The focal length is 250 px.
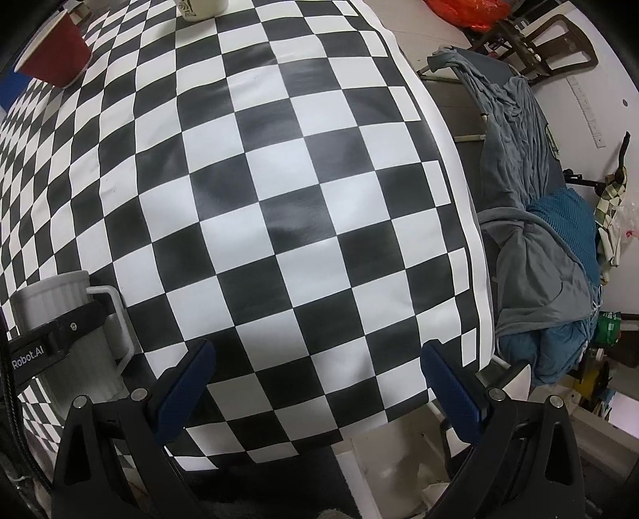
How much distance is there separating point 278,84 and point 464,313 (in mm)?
262

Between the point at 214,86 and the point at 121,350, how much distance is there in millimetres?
246

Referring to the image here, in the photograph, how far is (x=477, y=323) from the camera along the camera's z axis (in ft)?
0.667

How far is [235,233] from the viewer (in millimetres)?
168

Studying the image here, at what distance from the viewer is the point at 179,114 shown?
15.1 cm

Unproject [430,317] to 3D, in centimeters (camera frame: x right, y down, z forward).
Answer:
(9.8, 3.9, 19.5)

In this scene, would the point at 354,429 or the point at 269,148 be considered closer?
the point at 269,148

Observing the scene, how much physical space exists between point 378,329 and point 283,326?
0.074 metres

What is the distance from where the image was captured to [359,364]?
0.189 m

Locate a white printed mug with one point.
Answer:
(201, 8)

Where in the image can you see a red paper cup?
(55, 55)

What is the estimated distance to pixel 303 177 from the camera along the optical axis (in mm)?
171

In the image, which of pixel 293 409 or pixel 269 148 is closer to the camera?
pixel 269 148

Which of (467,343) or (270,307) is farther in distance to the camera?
(467,343)

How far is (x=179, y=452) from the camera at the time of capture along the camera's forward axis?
6.92 inches

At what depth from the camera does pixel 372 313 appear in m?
0.187

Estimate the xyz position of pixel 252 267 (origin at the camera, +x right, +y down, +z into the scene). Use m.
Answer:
(-0.047, -0.003, 0.172)

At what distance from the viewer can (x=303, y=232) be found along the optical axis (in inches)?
6.87

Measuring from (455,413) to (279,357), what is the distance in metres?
0.137
